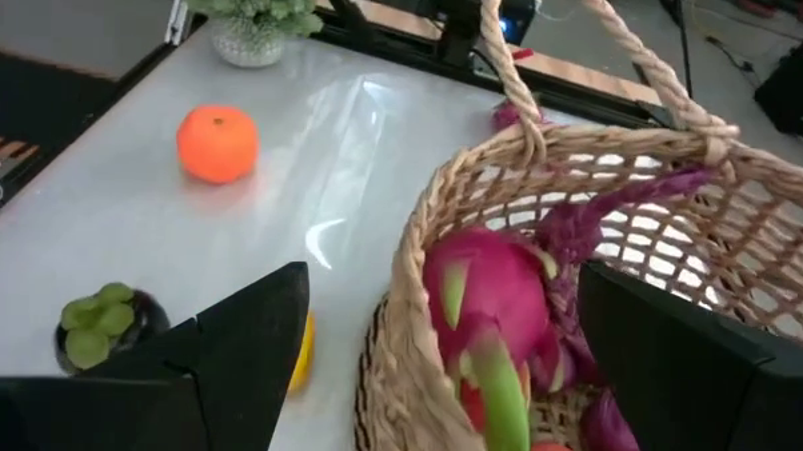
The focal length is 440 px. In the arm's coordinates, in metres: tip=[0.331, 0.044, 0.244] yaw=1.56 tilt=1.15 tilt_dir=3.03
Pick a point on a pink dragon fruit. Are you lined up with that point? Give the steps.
Pink dragon fruit: pixel (500, 306)
Where the gripper would land if lowered vertically: below the picture
Gap right in the picture ~ 0.066 m
Gap up in the picture ~ 0.071 m
Picture right, in the arm's axes = (cos(yaw), sin(yaw)) = (cos(1.56), sin(1.56)) = (0.011, 1.000)
Picture up, in the arm's axes = (-sin(yaw), cos(yaw)) = (-1.000, 0.011)
Move = gap right * picture right + gap up * picture up = 0.066 * (0.011, 1.000) + 0.071 * (-1.000, 0.011) = (-0.070, 0.067) m
Goal = tip + move = (0.331, 0.044) + (-0.070, 0.067) = (0.261, 0.111) m
Distance to move = sqrt((-0.070)**2 + 0.067**2) = 0.097 m
Lined up (within 0.02 m)? 0.097 >= 0.02, so no
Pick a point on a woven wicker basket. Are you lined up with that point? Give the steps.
Woven wicker basket: pixel (614, 186)
Where the gripper would land if lowered vertically: below the picture
Gap right in the picture ~ 0.145 m
Gap up in the picture ~ 0.152 m
Picture right, in the arm's axes = (cos(yaw), sin(yaw)) = (cos(1.56), sin(1.56)) = (0.011, 1.000)
Picture up, in the arm's axes = (-sin(yaw), cos(yaw)) = (-1.000, 0.011)
Move = gap right * picture right + gap up * picture up = 0.145 * (0.011, 1.000) + 0.152 * (-1.000, 0.011) = (-0.150, 0.147) m
Goal = tip + move = (0.331, 0.044) + (-0.150, 0.147) = (0.181, 0.191) m
Distance to move = sqrt((-0.150)**2 + 0.147**2) = 0.210 m
Lined up (within 0.02 m)? 0.210 >= 0.02, so no
